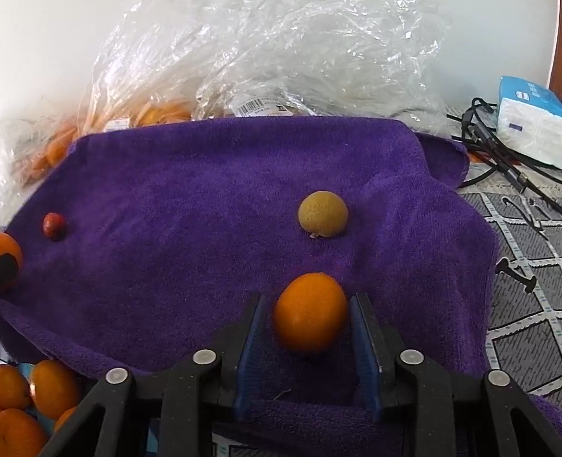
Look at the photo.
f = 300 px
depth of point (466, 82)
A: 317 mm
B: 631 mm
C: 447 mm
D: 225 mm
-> A
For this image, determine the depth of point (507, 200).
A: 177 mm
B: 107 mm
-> A
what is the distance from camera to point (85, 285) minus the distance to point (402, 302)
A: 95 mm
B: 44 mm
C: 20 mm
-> B
